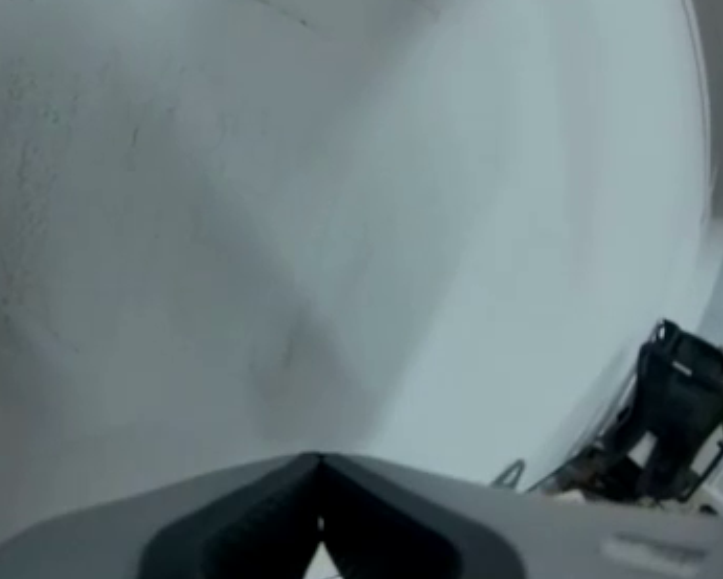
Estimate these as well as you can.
For this image, determine the depth of the point at column 187, row 469. Report lengths in centimetres.
=> 27.9 centimetres
For this image, determine the depth of the point at column 17, row 237. Report lengths in centimetres.
=> 13.8 centimetres
For this image, determine the depth of the point at column 492, row 205. Report lengths in centimetres.
=> 38.3 centimetres
For this image, determine the depth of the point at column 59, row 314. Report lengths in centimetres.
=> 17.0 centimetres
